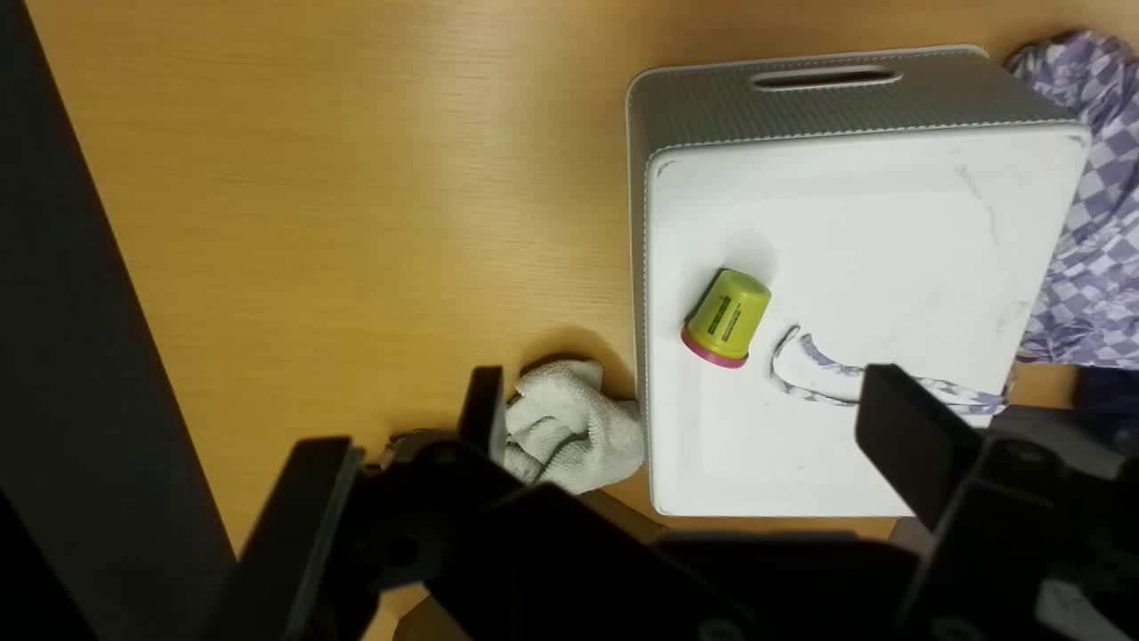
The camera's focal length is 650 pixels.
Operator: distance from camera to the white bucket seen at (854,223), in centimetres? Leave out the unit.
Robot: 44
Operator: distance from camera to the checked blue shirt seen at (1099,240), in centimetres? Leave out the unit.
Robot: 48
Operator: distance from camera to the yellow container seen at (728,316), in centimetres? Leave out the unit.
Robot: 45
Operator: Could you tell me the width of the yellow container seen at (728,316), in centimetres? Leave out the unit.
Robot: 4
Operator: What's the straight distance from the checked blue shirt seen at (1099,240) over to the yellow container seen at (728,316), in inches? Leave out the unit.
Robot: 11
